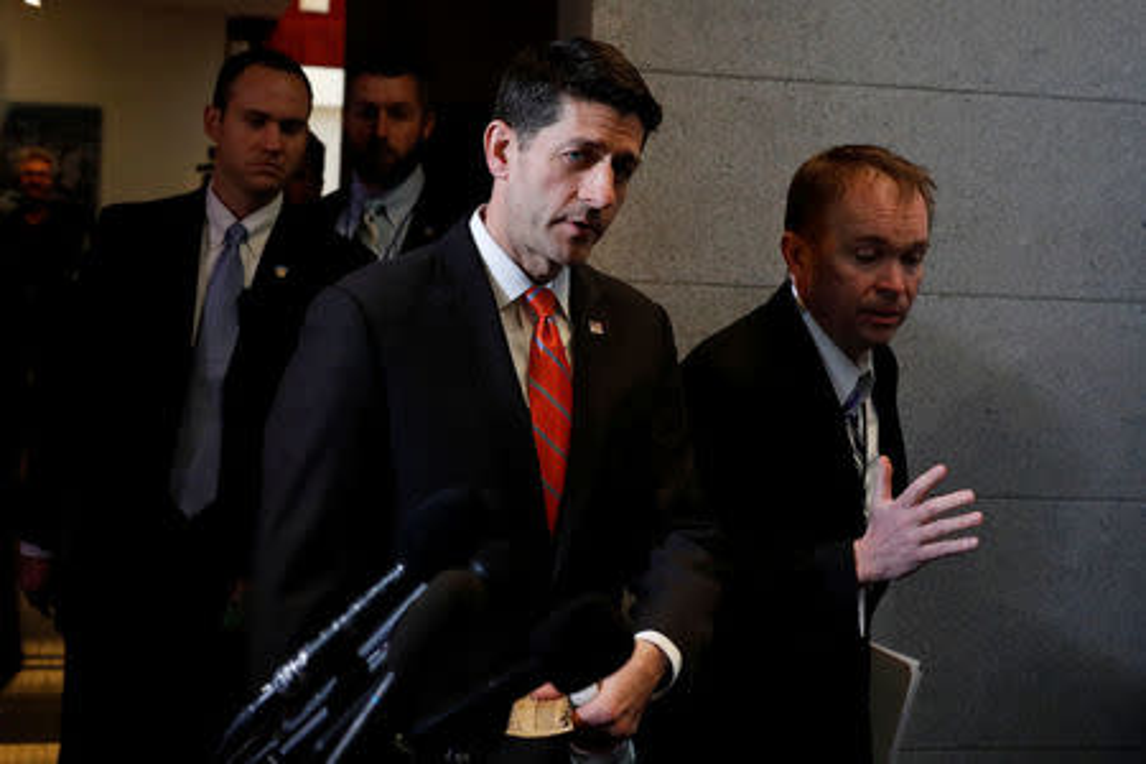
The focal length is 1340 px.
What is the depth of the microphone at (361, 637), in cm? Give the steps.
Edges: (481, 499), (243, 763)
Actual size parallel to the image plane ≈ 30.9 cm
Apparent size = √((481 − 243)² + (763 − 499)²) = 355 px
Distance from the camera = focal length × actual size ÷ apparent size = 1340 × 30.9 ÷ 355 = 116.6 cm
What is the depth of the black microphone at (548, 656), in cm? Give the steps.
Edges: (407, 740), (625, 617)
Actual size parallel to the image plane ≈ 20.9 cm
Apparent size = √((625 − 407)² + (740 − 617)²) = 250 px
Distance from the camera = focal length × actual size ÷ apparent size = 1340 × 20.9 ÷ 250 = 112.0 cm
